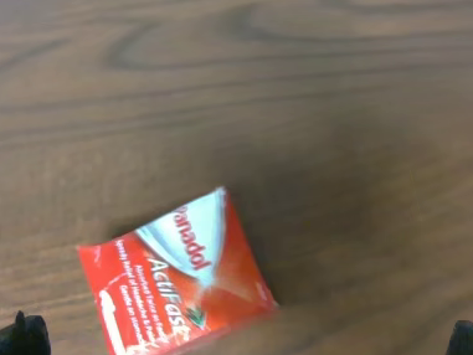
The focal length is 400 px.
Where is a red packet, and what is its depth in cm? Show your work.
Pixel: (175, 282)
Edge pixels: (98, 315), (251, 251)
Size in pixels = sqrt((251 - 98)^2 + (315 - 251)^2) = 166 px
True size: about 8.1 cm
Distance = focal length * true size / size in pixels = 400 * 8.1 / 166 = 19.5 cm
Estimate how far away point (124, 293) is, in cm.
19.7
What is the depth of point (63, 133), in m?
0.277
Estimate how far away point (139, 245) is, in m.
0.205
